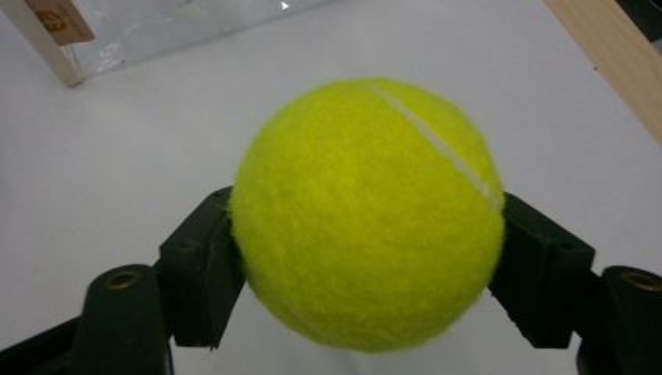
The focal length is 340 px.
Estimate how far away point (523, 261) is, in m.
0.08
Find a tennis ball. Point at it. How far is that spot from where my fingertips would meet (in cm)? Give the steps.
Where the fingertips would meet: pixel (357, 207), depth ≈ 11.2 cm
Tennis ball: pixel (366, 199), depth ≈ 6.2 cm
Ahead = object depth - fingertip depth = 6.2 - 11.2 = -5.0 cm
Right of the fingertips ≈ -0.2 cm
Down from the fingertips ≈ -0.4 cm
Straight-line distance = √(ahead² + right² + down²) = √((-5.0)² + (-0.2)² + (-0.4)²) = 5.0 cm
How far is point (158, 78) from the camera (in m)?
0.21
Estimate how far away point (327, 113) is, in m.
0.07
